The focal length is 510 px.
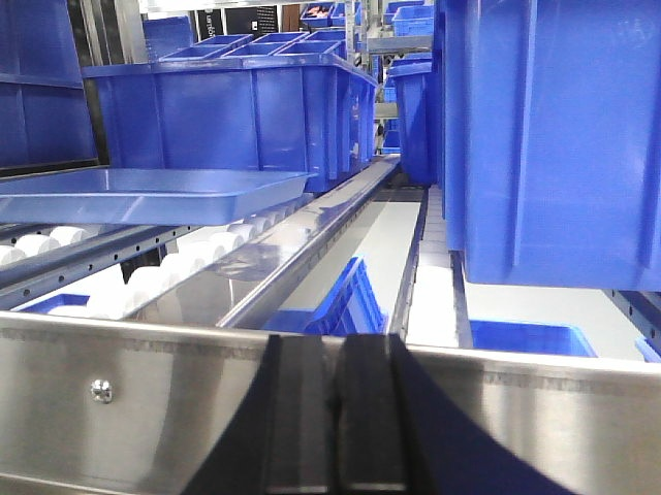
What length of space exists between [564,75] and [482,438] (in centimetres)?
23.2

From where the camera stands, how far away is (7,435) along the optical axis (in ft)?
0.709

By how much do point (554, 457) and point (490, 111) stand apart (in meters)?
0.168

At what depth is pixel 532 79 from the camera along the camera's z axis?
26.0 centimetres

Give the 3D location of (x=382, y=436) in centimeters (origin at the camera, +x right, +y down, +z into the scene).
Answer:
(0.8, 3.3, 8.2)

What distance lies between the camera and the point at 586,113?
260 millimetres

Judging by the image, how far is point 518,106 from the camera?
0.266m

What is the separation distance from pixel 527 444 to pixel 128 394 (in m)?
0.154

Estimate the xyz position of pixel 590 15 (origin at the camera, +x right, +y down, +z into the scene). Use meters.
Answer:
(0.126, -0.104, 0.249)

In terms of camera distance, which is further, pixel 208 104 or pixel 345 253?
pixel 208 104

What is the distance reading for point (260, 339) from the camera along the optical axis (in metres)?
0.200

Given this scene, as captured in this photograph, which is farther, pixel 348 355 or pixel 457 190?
pixel 457 190

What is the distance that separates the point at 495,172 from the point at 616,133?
0.198 ft

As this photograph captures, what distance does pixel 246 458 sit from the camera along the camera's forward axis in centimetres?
7.3

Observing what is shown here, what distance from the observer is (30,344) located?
21.2cm

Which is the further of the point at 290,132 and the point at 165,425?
the point at 290,132

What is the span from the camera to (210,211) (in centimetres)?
42.5
